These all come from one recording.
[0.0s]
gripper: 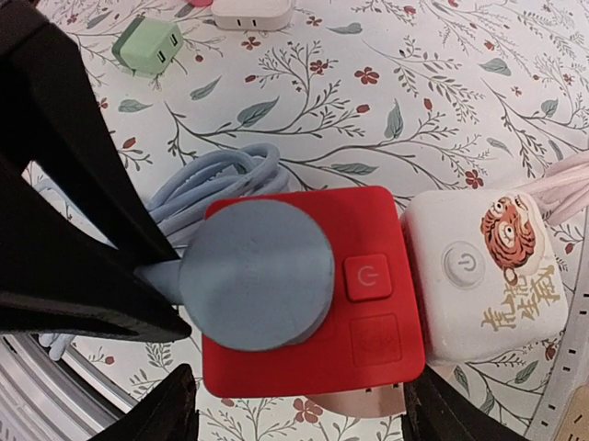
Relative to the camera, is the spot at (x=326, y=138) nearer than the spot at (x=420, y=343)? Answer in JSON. {"answer": false}
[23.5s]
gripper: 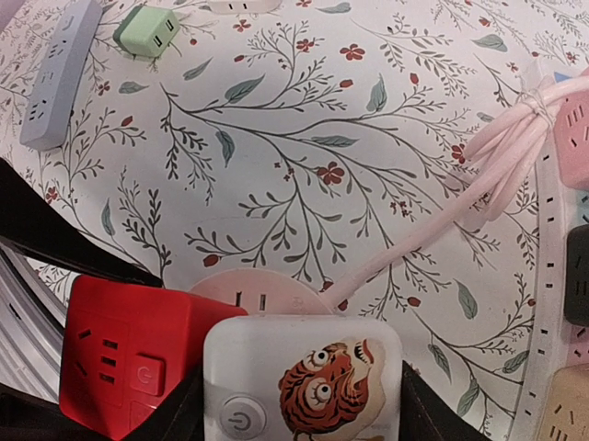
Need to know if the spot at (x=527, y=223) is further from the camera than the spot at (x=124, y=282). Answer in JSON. {"answer": true}
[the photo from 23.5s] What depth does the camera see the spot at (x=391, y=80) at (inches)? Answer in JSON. {"answer_in": 7.7}
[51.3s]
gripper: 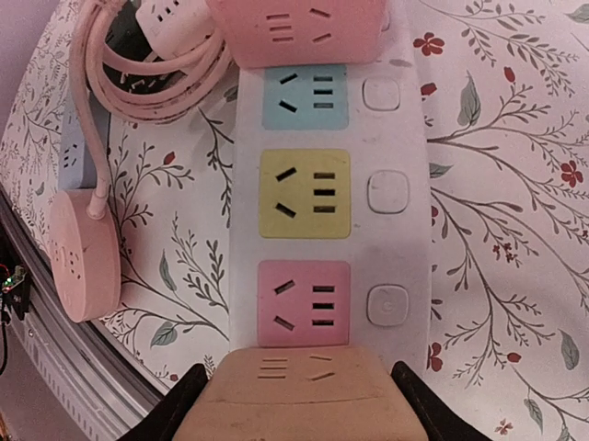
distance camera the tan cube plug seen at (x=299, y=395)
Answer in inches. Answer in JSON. {"answer_in": 2.7}
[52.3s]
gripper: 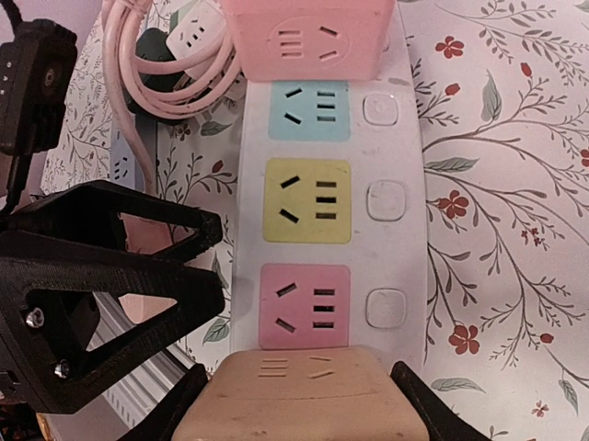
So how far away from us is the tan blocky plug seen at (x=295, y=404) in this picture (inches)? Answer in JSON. {"answer_in": 2.5}
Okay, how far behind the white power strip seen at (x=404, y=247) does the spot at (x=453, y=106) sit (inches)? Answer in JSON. {"answer_in": 1.5}
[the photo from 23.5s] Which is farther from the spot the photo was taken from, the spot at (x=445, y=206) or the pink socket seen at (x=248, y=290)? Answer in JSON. {"answer": "spot at (x=445, y=206)"}
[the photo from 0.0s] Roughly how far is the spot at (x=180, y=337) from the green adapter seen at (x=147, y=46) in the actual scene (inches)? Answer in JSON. {"answer_in": 8.4}
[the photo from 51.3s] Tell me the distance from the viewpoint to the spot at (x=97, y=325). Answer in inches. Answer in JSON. {"answer_in": 8.9}
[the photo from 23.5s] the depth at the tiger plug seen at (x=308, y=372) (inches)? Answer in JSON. {"answer_in": 2.9}
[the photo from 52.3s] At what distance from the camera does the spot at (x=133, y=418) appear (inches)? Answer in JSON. {"answer_in": 10.8}
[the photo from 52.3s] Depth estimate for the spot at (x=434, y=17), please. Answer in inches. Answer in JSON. {"answer_in": 6.2}
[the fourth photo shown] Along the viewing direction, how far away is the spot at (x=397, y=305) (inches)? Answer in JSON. {"answer_in": 4.4}
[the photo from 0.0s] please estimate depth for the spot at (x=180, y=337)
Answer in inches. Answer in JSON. {"answer_in": 3.1}
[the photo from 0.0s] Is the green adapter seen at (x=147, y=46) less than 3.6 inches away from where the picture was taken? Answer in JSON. {"answer": false}
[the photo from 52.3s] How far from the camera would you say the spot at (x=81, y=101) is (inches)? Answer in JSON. {"answer_in": 14.6}
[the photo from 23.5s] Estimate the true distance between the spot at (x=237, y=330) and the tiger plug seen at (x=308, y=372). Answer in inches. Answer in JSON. {"answer_in": 0.9}
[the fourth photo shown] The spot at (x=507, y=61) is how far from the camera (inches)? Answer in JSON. {"answer_in": 5.4}
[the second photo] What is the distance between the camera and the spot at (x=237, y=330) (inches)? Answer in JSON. {"answer_in": 3.1}
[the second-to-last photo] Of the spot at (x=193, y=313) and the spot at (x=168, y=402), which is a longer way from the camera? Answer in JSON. {"answer": "spot at (x=193, y=313)"}
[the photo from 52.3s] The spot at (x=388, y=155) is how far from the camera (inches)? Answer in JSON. {"answer_in": 4.8}
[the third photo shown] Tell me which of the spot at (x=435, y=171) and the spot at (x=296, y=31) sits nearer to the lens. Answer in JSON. {"answer": "spot at (x=296, y=31)"}
